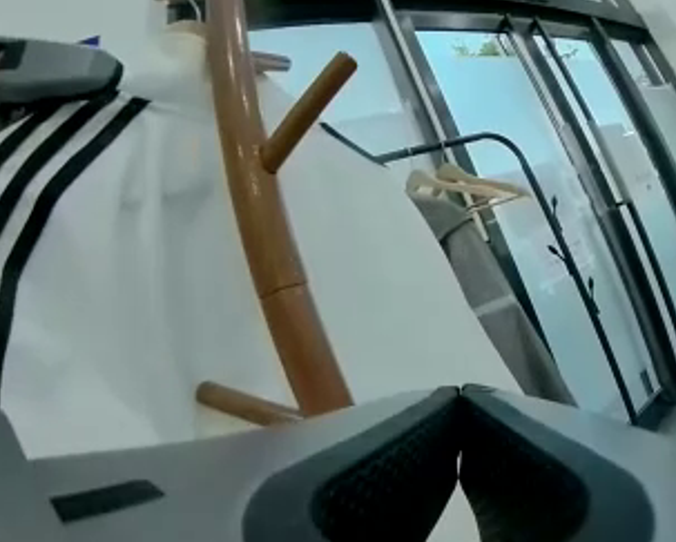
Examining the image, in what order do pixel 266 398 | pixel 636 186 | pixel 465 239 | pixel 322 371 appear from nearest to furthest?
pixel 322 371
pixel 266 398
pixel 465 239
pixel 636 186

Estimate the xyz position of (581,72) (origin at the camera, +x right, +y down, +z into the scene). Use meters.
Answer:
(1.406, -1.216, 1.450)

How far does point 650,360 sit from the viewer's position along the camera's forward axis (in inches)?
47.86

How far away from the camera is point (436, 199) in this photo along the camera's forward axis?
67.2cm

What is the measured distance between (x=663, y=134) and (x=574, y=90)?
100.1 centimetres

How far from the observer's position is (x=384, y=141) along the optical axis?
50.83 inches

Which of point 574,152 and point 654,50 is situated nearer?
point 574,152

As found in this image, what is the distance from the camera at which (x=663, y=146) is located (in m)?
1.389

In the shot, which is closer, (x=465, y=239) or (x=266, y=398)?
(x=266, y=398)

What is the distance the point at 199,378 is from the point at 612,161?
1.936m

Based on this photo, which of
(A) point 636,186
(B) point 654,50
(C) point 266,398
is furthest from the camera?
(B) point 654,50

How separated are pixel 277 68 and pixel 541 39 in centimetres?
195.3

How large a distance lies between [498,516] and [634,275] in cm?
179.5

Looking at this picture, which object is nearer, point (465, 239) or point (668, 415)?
point (465, 239)

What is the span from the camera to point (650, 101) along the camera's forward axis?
1.524m

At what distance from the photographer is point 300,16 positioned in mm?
1316

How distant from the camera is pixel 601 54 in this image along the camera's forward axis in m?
1.520

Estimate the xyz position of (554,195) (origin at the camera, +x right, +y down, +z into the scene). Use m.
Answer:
(0.971, -0.335, 1.292)

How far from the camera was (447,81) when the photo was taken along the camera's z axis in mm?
1322

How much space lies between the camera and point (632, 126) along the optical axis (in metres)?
1.467

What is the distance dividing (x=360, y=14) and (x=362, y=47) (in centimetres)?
19.2

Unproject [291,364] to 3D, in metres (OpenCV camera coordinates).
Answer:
(-0.029, 0.056, 0.213)

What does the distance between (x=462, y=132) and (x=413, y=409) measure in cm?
143.2
